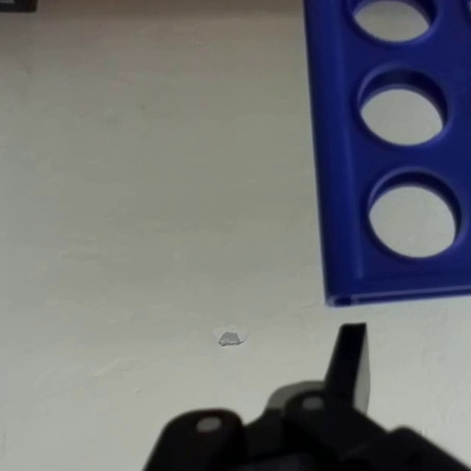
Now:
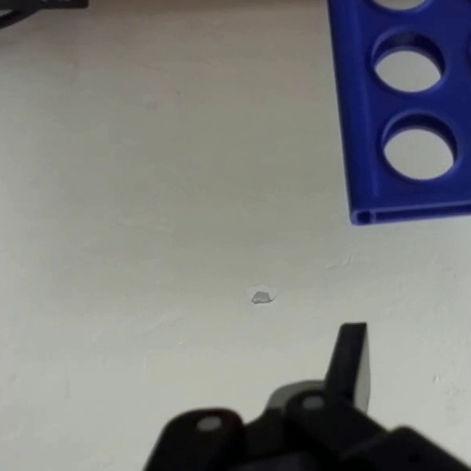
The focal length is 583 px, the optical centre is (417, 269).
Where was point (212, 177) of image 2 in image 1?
[178, 202]
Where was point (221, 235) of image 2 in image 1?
[186, 268]
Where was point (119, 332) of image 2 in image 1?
[66, 376]
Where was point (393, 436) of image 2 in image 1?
on the gripper
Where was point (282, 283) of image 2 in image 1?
[253, 323]
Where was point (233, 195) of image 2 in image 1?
[201, 223]
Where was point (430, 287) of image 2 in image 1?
[418, 330]
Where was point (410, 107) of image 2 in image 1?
[404, 164]
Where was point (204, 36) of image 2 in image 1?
[174, 45]
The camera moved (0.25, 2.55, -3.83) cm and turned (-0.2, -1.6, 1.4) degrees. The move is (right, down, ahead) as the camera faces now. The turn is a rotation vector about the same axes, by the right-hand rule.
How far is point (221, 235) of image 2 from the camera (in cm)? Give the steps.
Match in image 1: (186, 268)
Lens distortion: small
With the camera's turn undone = (186, 268) rotated by (0.2, 1.6, -1.4) degrees = (205, 271)
Disparity in y = 271 - 235 = 36 px
Pixels from centre = 271 - 269 = 2 px
Depth = (focal length × move down - pixels from centre × move ahead) / disparity = (583 × 2.55 - 2 × (-3.83)) / 36 = (1486.65 - (-7.66)) / 36 = 1494.31 / 36 = 41.5 cm
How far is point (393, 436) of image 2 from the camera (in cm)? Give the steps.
Match in image 1: it moves with the camera, so can't triangulate
Depth ≈ 9.6 cm
